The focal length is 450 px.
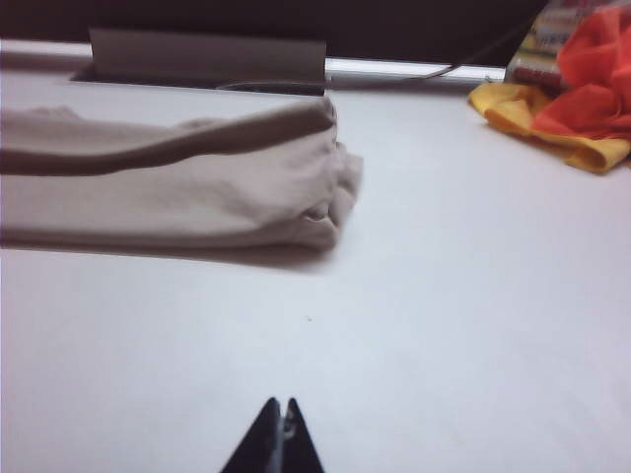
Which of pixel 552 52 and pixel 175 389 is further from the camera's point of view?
pixel 552 52

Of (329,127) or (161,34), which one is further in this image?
(161,34)

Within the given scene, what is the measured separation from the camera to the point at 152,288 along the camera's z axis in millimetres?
308

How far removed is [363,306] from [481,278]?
0.329 ft

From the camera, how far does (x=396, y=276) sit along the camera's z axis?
0.34 m

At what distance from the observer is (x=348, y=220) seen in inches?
15.48

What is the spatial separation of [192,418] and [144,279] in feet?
0.39

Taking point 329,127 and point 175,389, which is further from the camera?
point 329,127

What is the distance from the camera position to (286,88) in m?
0.69

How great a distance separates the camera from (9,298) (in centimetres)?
29.2

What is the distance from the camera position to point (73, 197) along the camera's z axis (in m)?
0.38

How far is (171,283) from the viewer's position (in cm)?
31.3

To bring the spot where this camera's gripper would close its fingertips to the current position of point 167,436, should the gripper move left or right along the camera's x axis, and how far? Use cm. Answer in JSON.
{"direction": "left", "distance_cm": 6.7}

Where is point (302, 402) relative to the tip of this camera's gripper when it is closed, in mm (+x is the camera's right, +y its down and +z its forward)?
(-1, 53, 146)

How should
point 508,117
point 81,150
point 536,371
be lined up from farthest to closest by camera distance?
point 508,117 > point 81,150 > point 536,371

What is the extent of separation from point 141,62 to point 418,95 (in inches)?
17.38

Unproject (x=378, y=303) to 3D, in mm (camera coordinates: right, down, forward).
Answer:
(39, 47, 310)

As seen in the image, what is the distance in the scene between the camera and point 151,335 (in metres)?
0.27

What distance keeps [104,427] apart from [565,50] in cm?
63.9

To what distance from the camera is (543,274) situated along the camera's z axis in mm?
348

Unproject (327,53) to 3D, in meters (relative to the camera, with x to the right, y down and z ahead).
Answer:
(0.011, -0.295, 0.731)

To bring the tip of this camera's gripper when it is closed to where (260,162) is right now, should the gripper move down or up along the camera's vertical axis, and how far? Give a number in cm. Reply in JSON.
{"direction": "up", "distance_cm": 10.5}

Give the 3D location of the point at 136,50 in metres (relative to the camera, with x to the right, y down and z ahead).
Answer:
(-0.290, -0.290, 0.708)

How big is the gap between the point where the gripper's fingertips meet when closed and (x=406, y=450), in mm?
155

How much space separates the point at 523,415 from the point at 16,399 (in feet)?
0.88

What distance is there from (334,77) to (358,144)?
0.27m

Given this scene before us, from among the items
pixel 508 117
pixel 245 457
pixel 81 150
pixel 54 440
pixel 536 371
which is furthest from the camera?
pixel 508 117
